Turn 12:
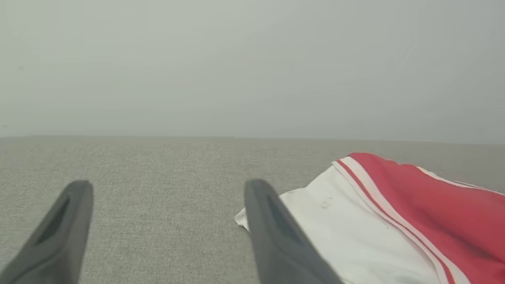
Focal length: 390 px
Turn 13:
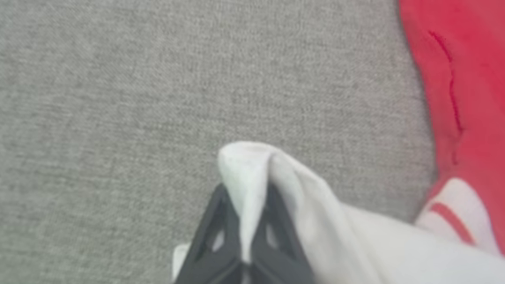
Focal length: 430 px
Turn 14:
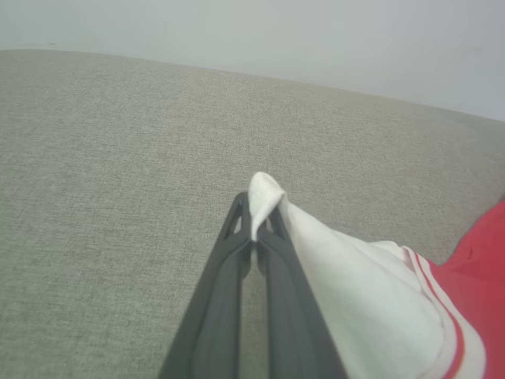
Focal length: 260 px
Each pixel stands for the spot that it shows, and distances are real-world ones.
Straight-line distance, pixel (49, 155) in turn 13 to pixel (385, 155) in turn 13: 9 centimetres.
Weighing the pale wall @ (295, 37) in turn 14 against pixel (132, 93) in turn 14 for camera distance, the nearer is pixel (132, 93) in turn 14.
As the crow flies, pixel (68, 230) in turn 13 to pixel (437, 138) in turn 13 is 10 centimetres.
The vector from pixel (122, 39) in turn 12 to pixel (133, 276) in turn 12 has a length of 46 centimetres.
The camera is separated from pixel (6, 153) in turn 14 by 20 centimetres.
